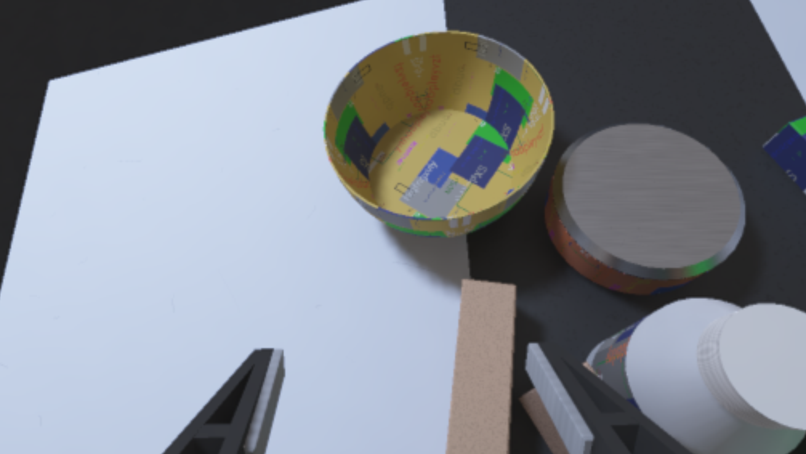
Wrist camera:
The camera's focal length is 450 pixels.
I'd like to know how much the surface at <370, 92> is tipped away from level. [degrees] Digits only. 78
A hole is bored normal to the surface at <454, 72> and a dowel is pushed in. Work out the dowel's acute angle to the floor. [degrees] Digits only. 15
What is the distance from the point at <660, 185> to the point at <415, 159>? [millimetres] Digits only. 130
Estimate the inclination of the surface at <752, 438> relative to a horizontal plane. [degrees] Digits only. 62
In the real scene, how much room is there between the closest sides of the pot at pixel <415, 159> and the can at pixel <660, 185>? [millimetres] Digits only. 9
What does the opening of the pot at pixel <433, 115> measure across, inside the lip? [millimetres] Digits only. 112
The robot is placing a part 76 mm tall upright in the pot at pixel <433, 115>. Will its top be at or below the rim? no
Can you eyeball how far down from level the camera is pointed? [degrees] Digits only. 67
